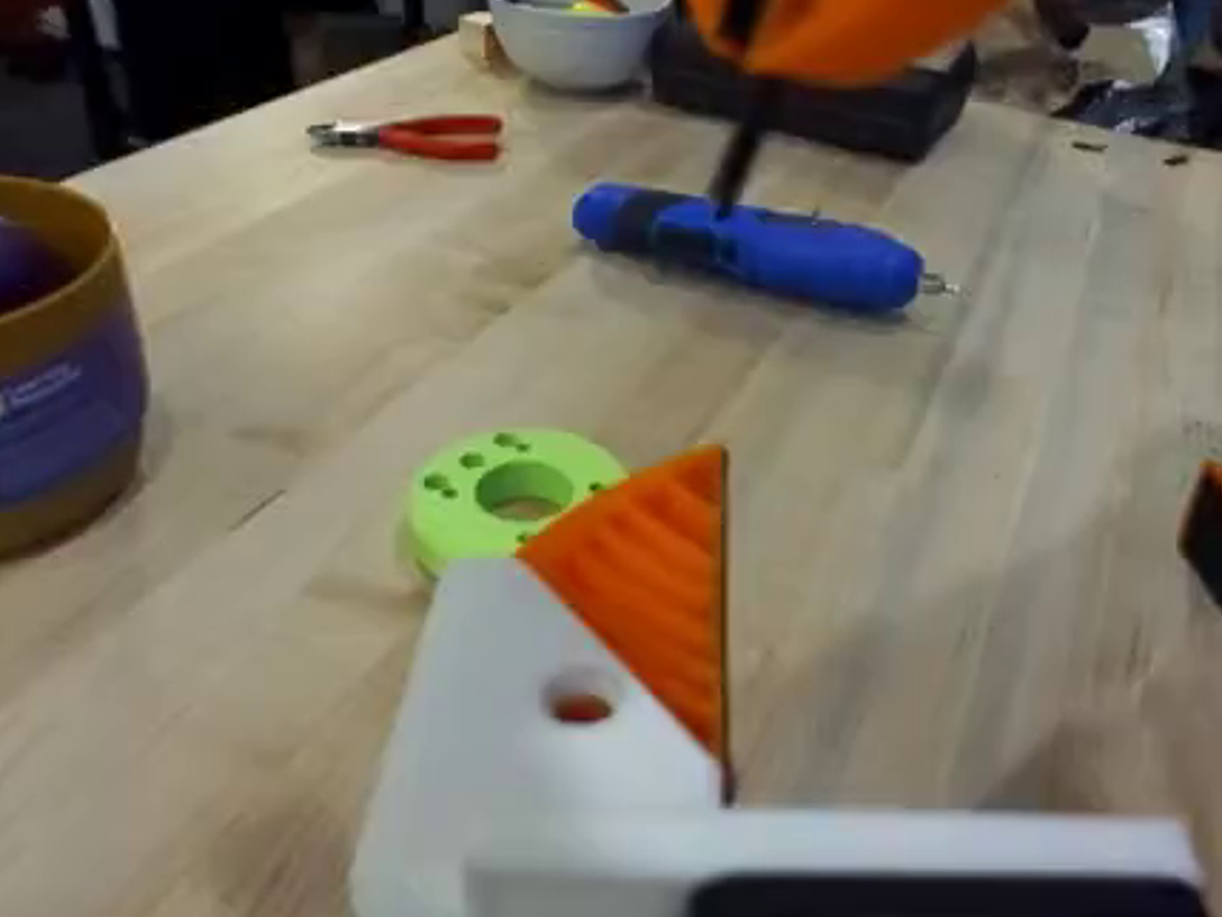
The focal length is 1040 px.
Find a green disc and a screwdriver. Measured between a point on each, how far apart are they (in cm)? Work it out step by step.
Green disc: pixel (508, 477), depth ≈ 42.3 cm
Screwdriver: pixel (830, 263), depth ≈ 57.0 cm
Offset in the image plane ≈ 18.6 cm
Depth offset = 57.0 − 42.3 = 14.7 cm
Distance = √(offset in the image plane² + depth offset²) = √(18.6² + 14.7²) = 23.7 cm
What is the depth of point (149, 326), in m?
0.518
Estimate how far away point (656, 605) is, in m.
0.154
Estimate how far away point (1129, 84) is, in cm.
103.2
